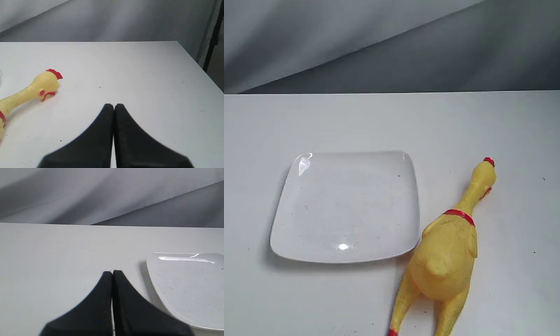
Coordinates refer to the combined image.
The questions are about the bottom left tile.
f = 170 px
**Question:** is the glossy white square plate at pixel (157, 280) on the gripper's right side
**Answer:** Yes.

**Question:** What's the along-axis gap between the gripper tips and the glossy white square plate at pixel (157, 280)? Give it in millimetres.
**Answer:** 248 mm.

